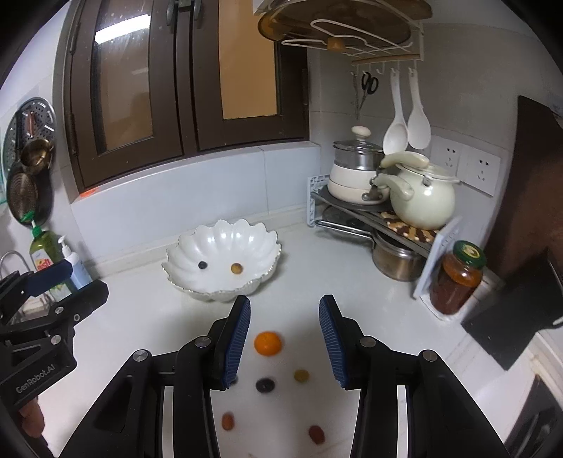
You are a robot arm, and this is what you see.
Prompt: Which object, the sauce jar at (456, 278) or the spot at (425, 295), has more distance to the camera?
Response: the spot at (425, 295)

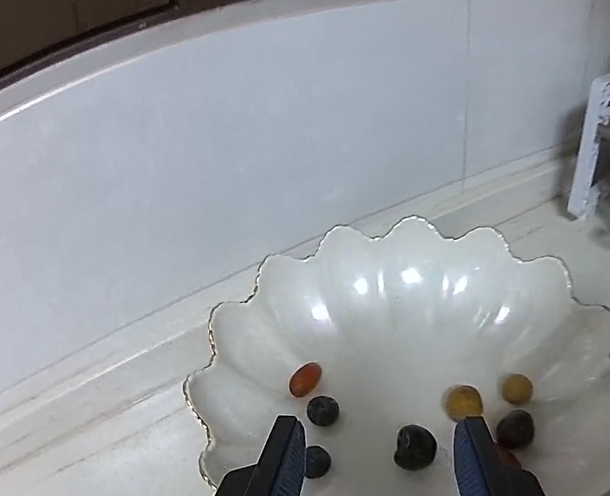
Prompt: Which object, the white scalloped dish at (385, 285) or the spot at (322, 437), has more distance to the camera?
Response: the white scalloped dish at (385, 285)

